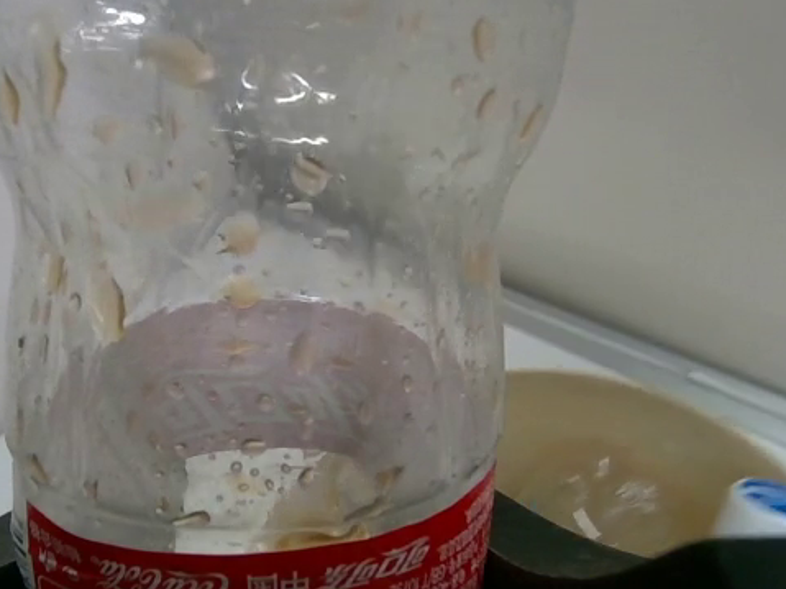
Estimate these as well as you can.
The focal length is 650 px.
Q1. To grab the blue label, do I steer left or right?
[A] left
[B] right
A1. B

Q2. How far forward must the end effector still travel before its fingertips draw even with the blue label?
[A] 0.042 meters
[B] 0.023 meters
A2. B

